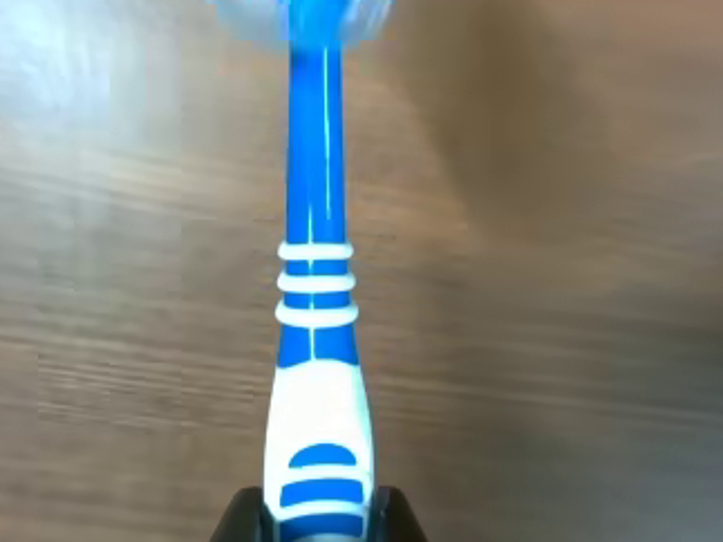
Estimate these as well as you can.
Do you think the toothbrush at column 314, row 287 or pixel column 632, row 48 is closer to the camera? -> It looks like the toothbrush at column 314, row 287 is nearer.
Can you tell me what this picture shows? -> A blue and white handle, much like a toothbrush's, is seen over a brown wood-grain surface, with dark gripper tips at the bottom edge and something clear at the top.
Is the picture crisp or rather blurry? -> Rather blurry
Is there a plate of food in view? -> No
